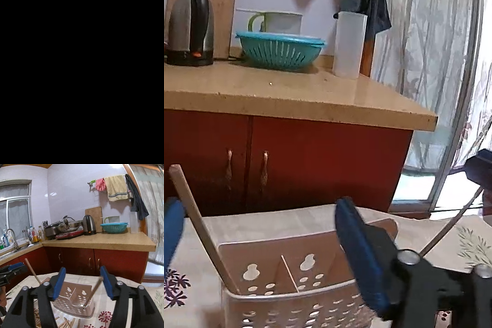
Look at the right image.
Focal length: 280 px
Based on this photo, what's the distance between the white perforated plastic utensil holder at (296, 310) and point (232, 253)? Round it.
0.07 metres

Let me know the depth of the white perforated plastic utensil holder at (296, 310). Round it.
0.21 metres

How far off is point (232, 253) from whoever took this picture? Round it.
0.22 metres

